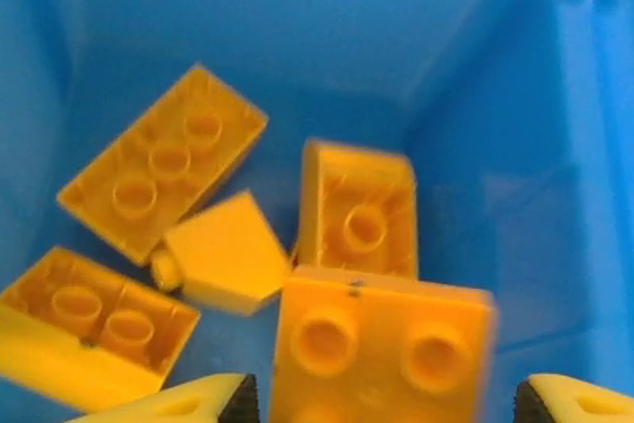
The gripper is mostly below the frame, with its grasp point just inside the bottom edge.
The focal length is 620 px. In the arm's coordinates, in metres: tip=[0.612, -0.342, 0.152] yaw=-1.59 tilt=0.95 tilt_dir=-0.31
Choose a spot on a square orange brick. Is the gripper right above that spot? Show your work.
Square orange brick: at (379, 382)
Spot straight below the gripper: (351, 413)
Error right in the picture: about 0.004 m
Error up in the picture: about 0.004 m
Picture right, in the arm's axes = (cos(yaw), sin(yaw)) = (cos(-1.59), sin(-1.59)) = (-0.019, -1.000)
Picture up, in the arm's axes = (-sin(yaw), cos(yaw)) = (1.000, -0.019)
Move = error right * picture right + error up * picture up = 0.004 * (-0.019, -1.000) + 0.004 * (1.000, -0.019) = (0.004, -0.004) m
Goal = tip + move = (0.612, -0.342) + (0.004, -0.004) = (0.616, -0.346) m
Length of the move = sqrt(0.004^2 + (-0.004)^2) = 0.006 m
Lined up (within 0.02 m)? 0.006 < 0.02, so yes
